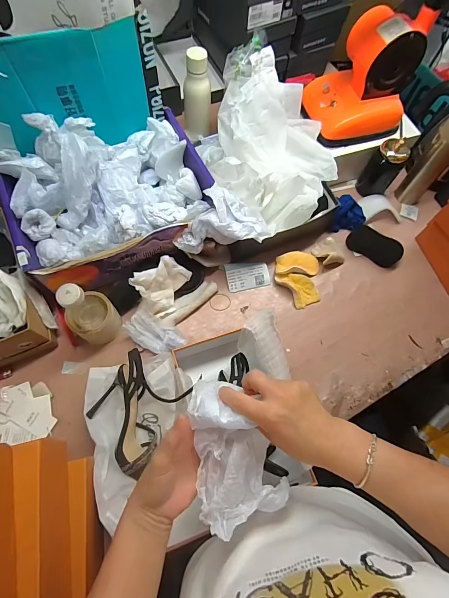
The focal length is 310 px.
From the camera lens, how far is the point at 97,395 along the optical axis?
1.938ft

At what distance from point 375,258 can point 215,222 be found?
42.6 cm

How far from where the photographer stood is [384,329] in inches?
28.08

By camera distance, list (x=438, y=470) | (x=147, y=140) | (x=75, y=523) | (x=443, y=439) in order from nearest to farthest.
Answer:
(x=438, y=470) → (x=75, y=523) → (x=147, y=140) → (x=443, y=439)

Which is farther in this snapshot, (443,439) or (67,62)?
(443,439)

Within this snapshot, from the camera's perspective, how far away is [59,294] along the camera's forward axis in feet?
1.684

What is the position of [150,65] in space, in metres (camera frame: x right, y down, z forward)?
(-0.147, -0.462, 0.618)

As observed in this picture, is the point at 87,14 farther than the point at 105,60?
No

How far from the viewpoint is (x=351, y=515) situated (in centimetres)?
37.9

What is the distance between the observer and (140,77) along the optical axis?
2.059 feet

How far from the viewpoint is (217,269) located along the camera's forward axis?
2.396ft

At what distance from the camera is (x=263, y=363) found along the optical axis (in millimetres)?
585

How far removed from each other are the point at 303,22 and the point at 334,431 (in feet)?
3.373

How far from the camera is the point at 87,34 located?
0.524 m

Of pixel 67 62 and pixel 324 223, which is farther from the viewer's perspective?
pixel 324 223

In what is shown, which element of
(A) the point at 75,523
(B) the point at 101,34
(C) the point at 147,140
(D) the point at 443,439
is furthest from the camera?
(D) the point at 443,439

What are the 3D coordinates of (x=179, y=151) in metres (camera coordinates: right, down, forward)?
(-0.101, -0.331, 0.703)

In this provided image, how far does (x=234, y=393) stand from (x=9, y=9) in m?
0.656

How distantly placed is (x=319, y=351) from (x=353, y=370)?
8.0cm

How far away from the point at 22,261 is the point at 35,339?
0.154 meters

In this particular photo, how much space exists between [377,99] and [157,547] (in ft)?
2.997

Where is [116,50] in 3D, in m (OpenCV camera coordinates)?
(-0.197, -0.453, 0.567)

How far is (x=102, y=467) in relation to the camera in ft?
1.708
